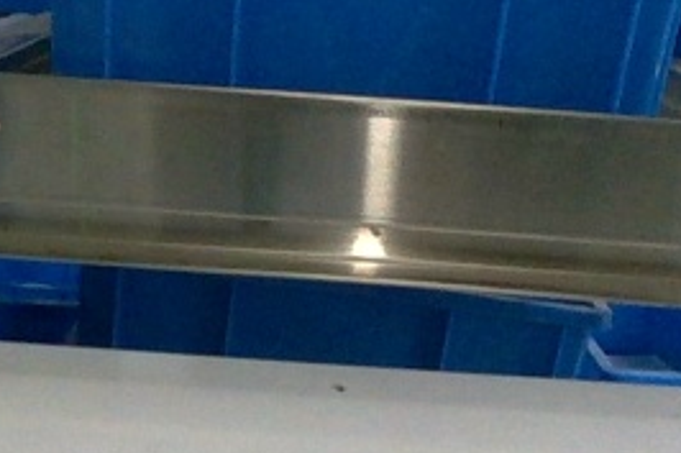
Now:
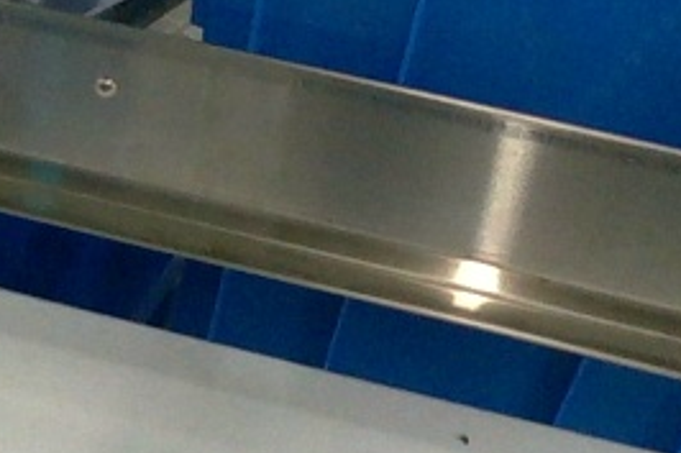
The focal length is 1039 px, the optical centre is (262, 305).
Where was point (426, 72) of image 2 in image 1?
[250, 76]
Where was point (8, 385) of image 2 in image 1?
out of view
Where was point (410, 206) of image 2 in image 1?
[256, 185]
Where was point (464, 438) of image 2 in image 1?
[340, 388]
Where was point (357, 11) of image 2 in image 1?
[186, 37]
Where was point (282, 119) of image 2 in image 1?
[140, 129]
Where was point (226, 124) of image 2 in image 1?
[94, 141]
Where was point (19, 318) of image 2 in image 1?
out of view
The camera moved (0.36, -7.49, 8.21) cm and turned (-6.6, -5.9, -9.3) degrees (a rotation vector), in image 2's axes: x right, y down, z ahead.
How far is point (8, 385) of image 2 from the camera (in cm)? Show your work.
Match in image 1: out of view, so can't triangulate
Depth ≈ 50.5 cm
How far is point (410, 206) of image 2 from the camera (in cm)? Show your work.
Match in image 1: (256, 185)
Lens distortion: small
With the camera's turn undone = (256, 185) rotated by (6.6, 5.9, 9.3) degrees = (394, 70)
Disparity in y = 70 − 206 = -136 px
Pixels from centre = 70 − 305 = -235 px
Depth = (focal length × move down − pixels from centre × move ahead) ÷ disparity = (1039 × (-7.49) − (-235) × 8.21) ÷ (-136) = (-7782.11 − (-1929.35)) ÷ (-136) = -5852.76 ÷ (-136) = 43.0 cm
